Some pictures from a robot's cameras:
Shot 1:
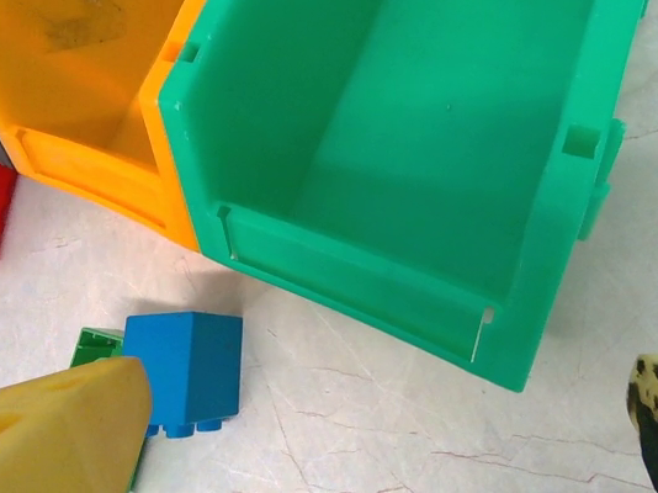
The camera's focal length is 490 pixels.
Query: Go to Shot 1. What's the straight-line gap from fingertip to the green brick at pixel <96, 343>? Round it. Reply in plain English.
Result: Measured at the fingertips, my distance to the green brick at pixel <96, 343> is 6 inches.
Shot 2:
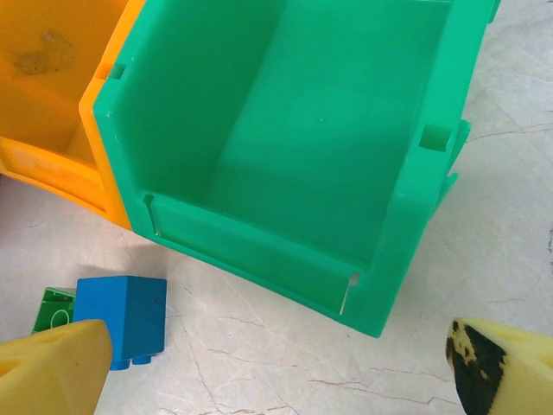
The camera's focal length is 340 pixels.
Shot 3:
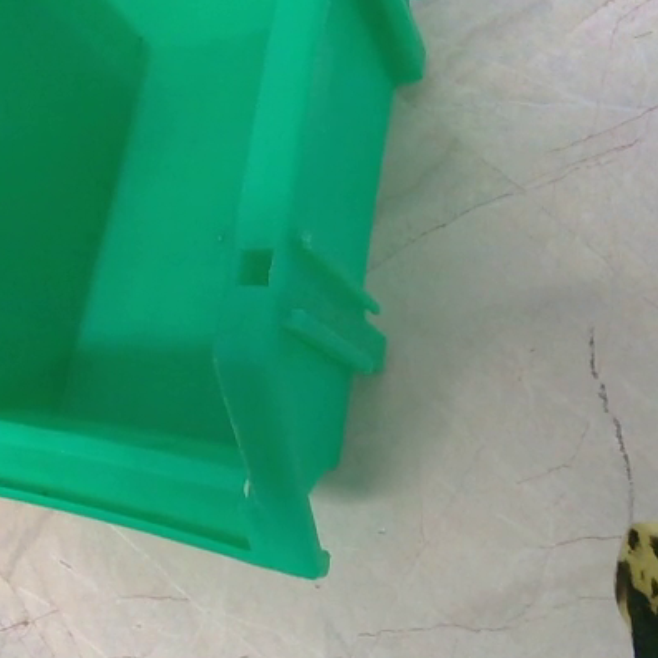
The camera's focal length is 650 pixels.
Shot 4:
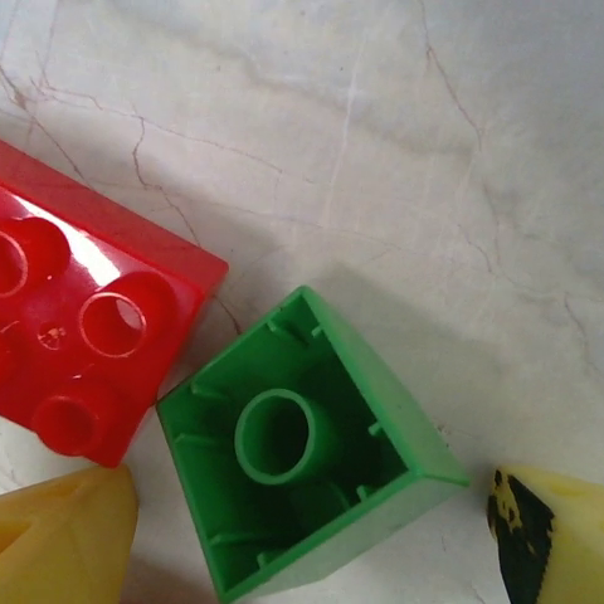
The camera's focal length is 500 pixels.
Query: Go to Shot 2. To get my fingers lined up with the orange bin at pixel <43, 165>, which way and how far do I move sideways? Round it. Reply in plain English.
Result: The lateral shift required before the jaws line up with the orange bin at pixel <43, 165> is 5 inches left.
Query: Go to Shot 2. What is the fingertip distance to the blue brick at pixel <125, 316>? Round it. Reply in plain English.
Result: Measured from the fingertips, the blue brick at pixel <125, 316> is 4 inches away.
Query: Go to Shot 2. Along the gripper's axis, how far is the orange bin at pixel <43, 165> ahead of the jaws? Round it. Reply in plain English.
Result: In the gripper's forward direction, the gap from the tips to the orange bin at pixel <43, 165> measures 4 inches.
